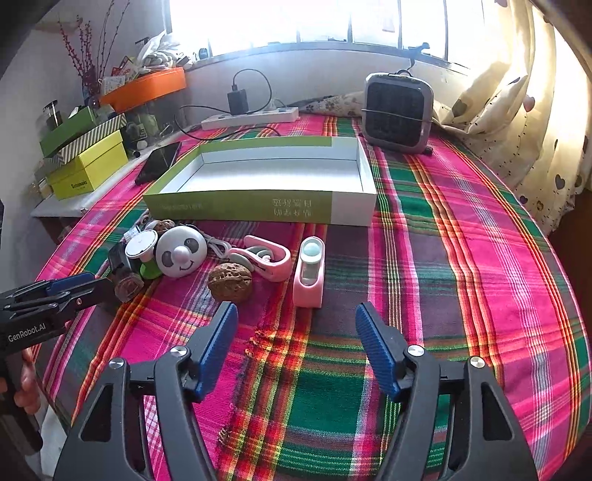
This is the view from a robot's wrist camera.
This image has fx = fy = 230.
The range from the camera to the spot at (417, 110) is 261 millimeters.
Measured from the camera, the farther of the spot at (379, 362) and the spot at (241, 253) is the spot at (241, 253).
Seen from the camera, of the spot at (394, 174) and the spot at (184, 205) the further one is the spot at (394, 174).
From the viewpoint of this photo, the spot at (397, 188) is 249 millimeters away.
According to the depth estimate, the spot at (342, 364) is 118 millimeters from the camera.
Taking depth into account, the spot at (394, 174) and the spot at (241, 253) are 231 millimeters apart.
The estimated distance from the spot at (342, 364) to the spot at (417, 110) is 350 millimeters.
